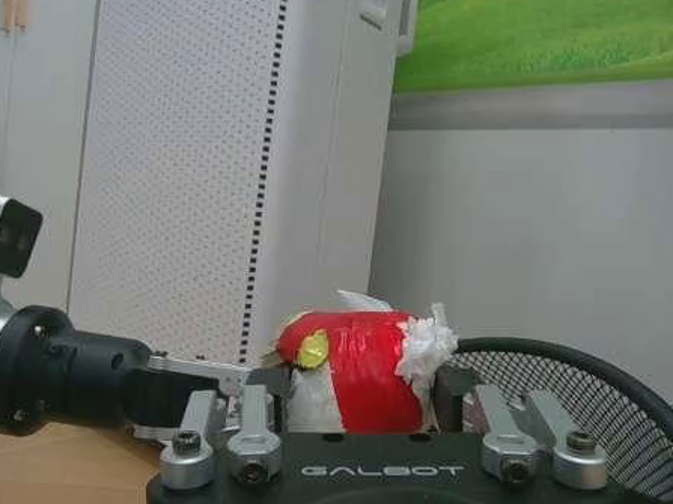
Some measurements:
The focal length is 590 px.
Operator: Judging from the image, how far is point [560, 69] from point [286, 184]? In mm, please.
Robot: 601
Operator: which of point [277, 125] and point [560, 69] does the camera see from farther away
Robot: point [560, 69]
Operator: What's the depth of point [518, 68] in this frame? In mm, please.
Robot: 1156
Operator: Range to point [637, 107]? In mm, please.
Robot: 1020
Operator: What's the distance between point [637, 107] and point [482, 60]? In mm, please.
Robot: 322
